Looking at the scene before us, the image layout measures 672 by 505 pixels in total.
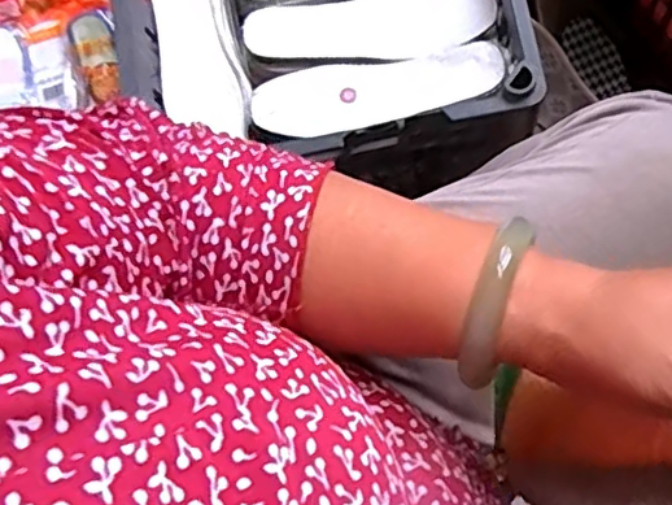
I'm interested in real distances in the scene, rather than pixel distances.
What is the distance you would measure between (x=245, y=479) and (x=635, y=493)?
16.4cm

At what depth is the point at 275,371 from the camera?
261 mm

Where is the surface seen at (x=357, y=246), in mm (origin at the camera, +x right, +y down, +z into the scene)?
(10, -3, 304)

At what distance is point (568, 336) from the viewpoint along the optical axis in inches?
10.35

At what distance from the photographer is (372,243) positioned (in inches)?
11.89

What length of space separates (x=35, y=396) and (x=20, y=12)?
0.866 meters

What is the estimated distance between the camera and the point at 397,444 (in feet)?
1.059

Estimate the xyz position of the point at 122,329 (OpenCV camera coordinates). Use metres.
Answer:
(-0.064, 0.023, 0.240)

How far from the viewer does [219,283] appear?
0.322 meters

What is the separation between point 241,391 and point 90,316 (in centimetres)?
5.2

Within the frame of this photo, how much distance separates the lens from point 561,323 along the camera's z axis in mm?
267

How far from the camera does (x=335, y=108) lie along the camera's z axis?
2.083 ft

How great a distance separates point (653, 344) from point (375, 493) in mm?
108

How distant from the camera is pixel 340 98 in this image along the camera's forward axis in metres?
0.638

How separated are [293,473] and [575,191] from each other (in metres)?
0.239

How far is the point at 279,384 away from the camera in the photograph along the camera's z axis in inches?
10.12

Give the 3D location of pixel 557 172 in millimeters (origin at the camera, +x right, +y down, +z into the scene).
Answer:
(130, -47, 408)
